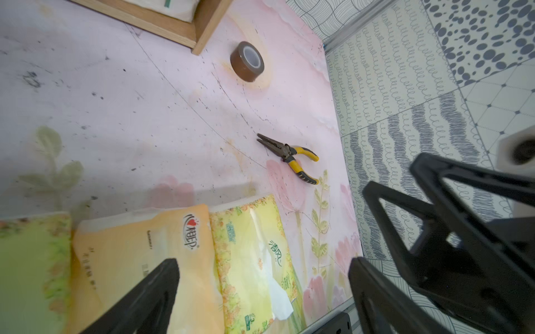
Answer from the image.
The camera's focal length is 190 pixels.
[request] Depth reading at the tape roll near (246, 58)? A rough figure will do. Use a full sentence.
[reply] In this image, the depth of the tape roll near (246, 58) is roughly 313 millimeters.
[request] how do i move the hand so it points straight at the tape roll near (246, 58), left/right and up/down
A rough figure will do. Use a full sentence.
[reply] For the TCP to aim directly at the tape roll near (246, 58), the required in-plane correction is 30 millimeters to the left and 92 millimeters up.
